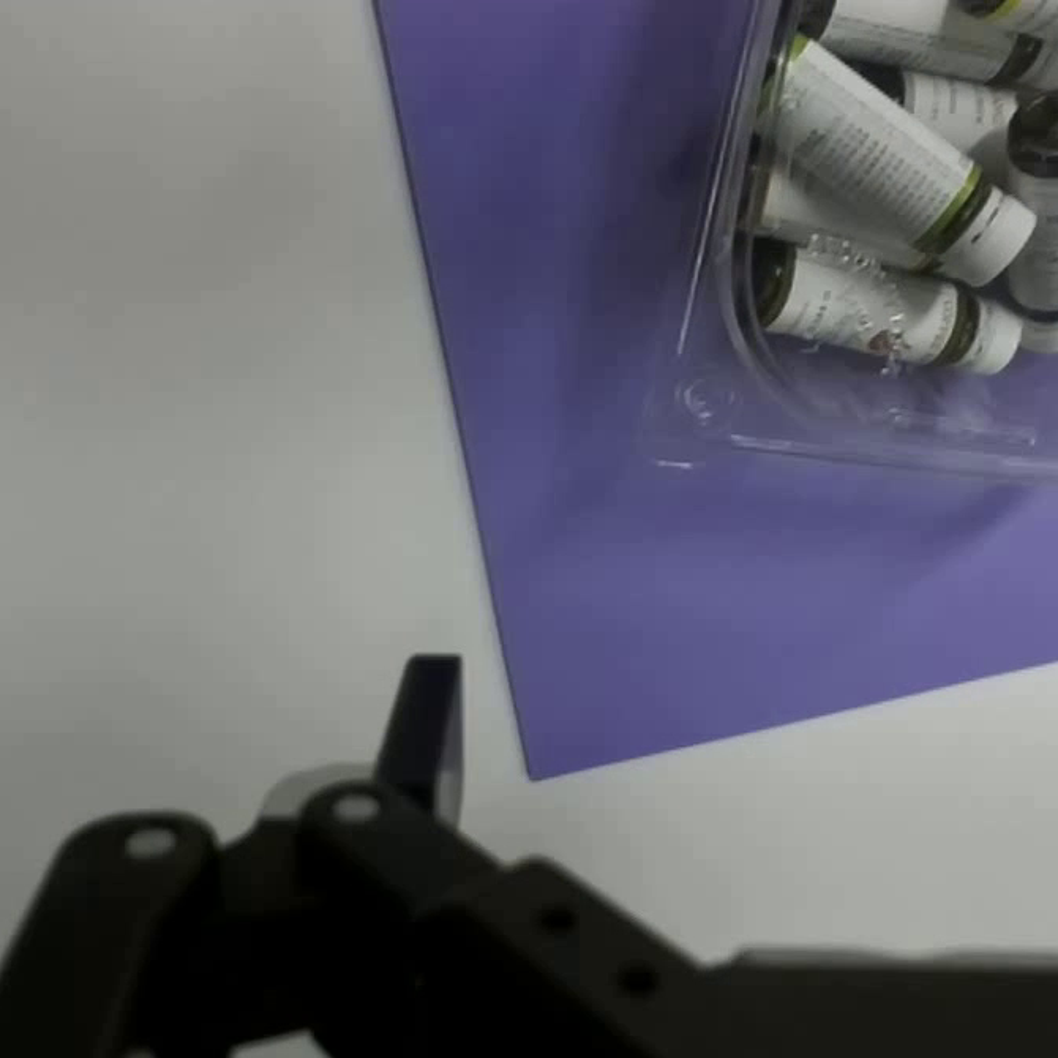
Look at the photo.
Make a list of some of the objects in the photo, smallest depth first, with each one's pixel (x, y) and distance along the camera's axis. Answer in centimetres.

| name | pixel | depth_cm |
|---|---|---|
| small white tube | [848, 135] | 27.8 |
| small white tube | [787, 206] | 29.9 |
| small white tube | [913, 319] | 32.1 |

